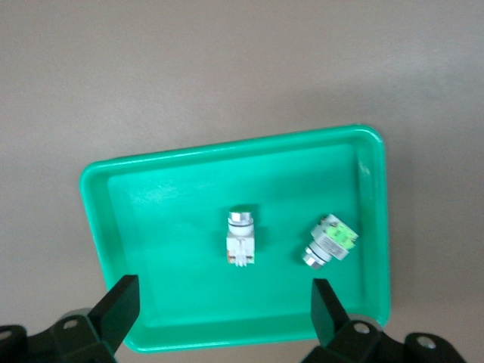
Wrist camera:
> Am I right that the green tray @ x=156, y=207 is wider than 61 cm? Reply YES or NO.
NO
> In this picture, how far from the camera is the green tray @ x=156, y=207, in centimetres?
35.5 cm
